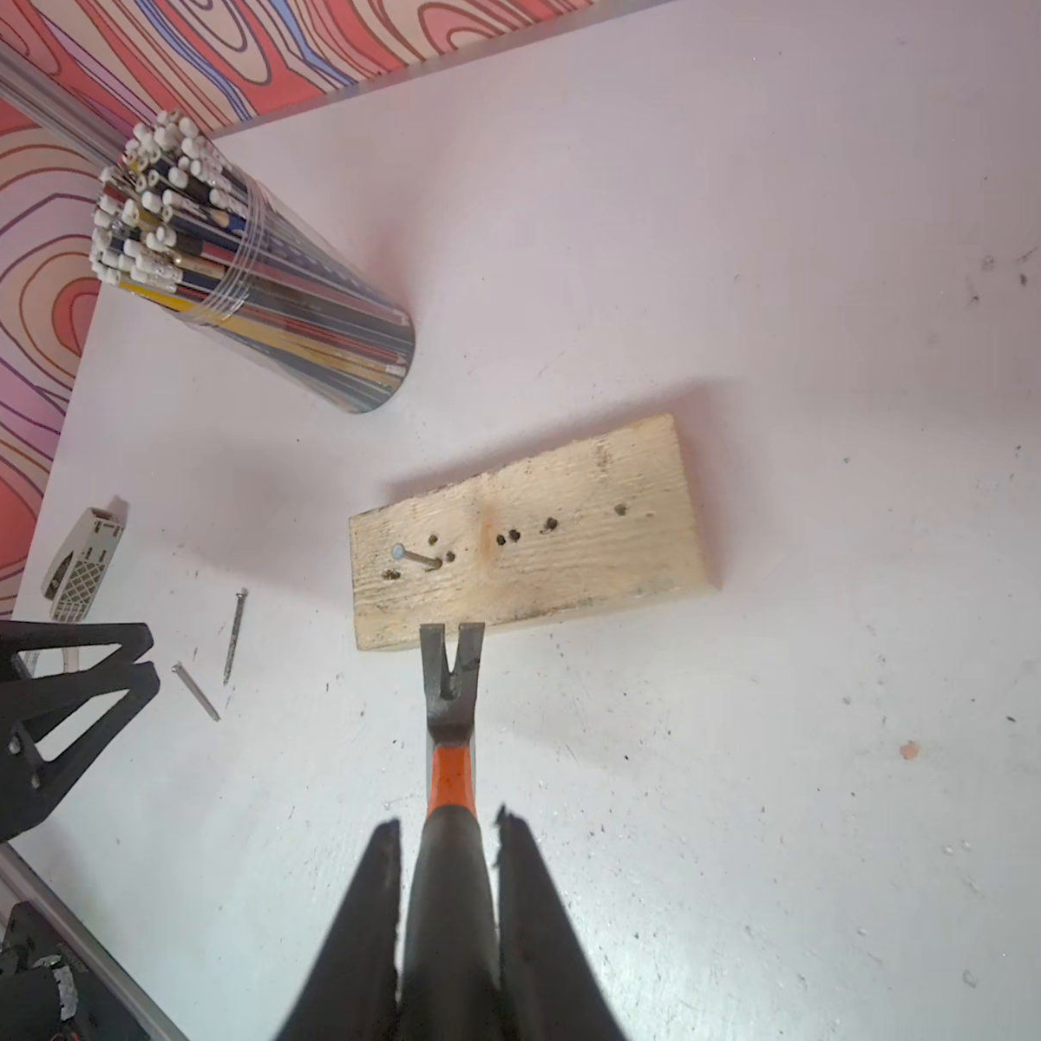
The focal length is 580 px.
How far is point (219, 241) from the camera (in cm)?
28.9
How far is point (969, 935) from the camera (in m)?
0.225
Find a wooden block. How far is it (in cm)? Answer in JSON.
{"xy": [529, 559], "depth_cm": 30.6}
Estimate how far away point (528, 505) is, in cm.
31.1
